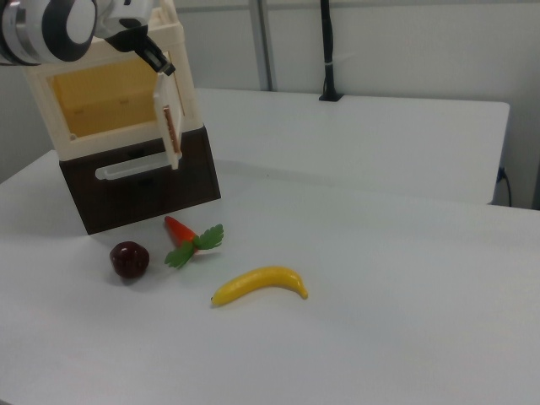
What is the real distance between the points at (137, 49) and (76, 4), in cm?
18.0
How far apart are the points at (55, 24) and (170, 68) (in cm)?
31.3
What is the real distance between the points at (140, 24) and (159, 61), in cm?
10.4
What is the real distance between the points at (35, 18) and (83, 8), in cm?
6.6
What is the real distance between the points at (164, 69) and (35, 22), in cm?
31.5
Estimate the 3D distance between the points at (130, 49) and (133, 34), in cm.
3.1
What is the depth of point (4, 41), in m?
0.726
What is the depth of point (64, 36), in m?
0.705
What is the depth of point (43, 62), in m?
0.749
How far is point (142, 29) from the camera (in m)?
0.870
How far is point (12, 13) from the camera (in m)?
0.710
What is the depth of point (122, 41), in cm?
86.0
